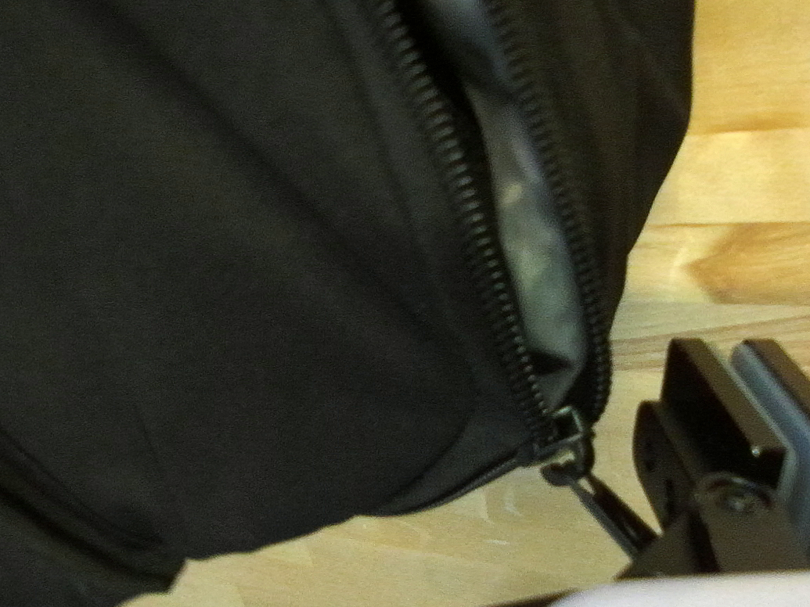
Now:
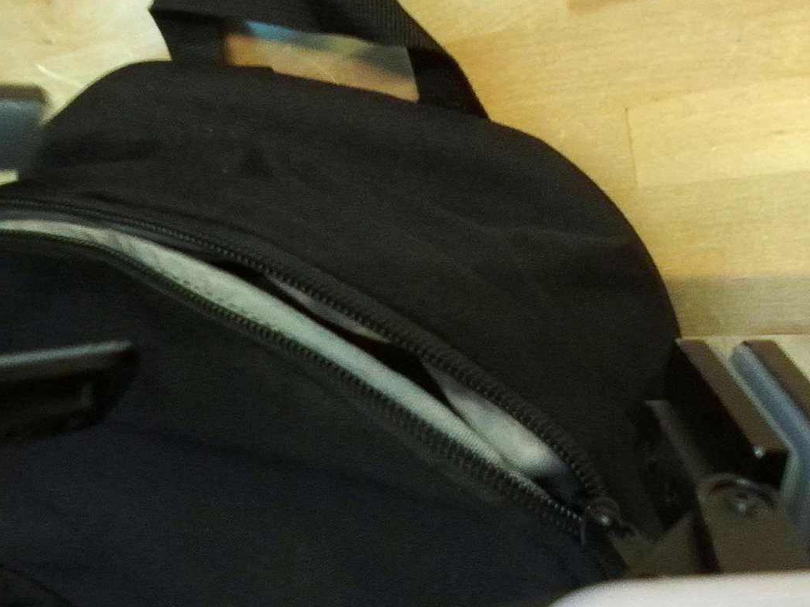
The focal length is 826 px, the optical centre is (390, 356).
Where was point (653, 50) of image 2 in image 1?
out of view
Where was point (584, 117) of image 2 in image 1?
out of view
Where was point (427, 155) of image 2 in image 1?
out of view
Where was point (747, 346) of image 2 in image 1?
on the gripper
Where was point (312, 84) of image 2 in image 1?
out of view
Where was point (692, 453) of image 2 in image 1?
on the gripper
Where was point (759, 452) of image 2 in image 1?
on the gripper
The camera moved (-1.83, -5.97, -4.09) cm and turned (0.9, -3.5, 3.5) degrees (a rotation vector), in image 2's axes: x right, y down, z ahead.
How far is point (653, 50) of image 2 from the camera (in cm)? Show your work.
Match in image 1: out of view, so can't triangulate
Estimated depth ≈ 23.8 cm
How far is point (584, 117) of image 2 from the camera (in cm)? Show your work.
Match in image 1: out of view, so can't triangulate
Estimated depth ≈ 25.7 cm
